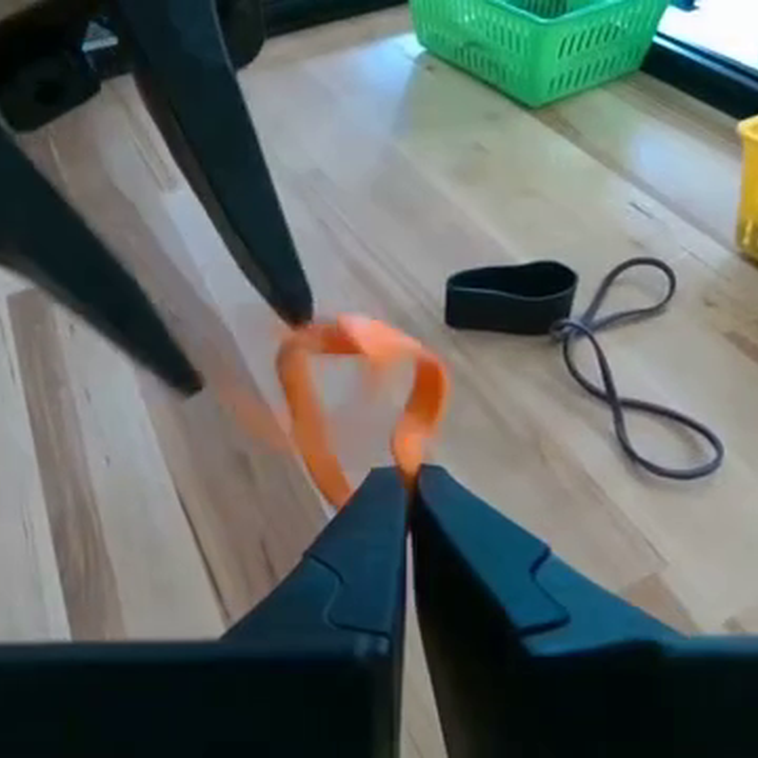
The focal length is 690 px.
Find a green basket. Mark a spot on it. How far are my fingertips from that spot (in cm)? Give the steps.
Where the fingertips would meet: at (417, 497), depth ≈ 10.9 cm
Green basket: at (544, 49), depth ≈ 38.1 cm
Forward = object depth - fingertip depth = 38.1 - 10.9 = 27.2 cm
Right of the fingertips ≈ 9.7 cm
Down from the fingertips ≈ -20.3 cm
Distance = √(forward² + right² + down²) = √(27.2² + 9.7² + (-20.3)²) = 35.3 cm
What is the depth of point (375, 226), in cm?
34.5
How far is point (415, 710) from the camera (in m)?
0.188
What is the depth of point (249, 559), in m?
0.223
